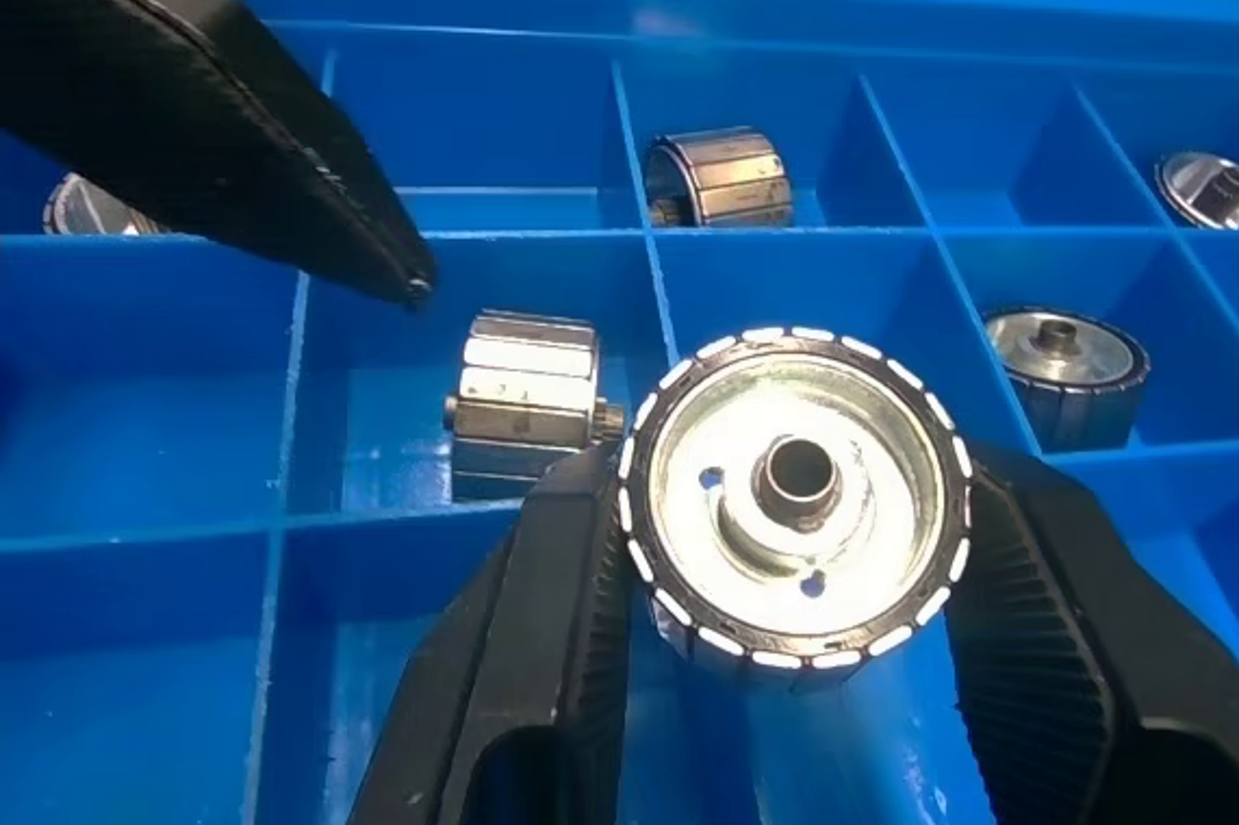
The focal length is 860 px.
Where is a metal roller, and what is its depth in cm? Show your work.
Position in the image: (793, 472)
Endpoints: (795, 331), (795, 687)
Apparent size = 687 - 331 = 356 px
True size: about 3.7 cm
Distance = focal length * true size / apparent size = 860 * 3.7 / 356 = 8.9 cm
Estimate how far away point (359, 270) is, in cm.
9.3
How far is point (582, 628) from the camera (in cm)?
6.8
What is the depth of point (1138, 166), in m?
0.206
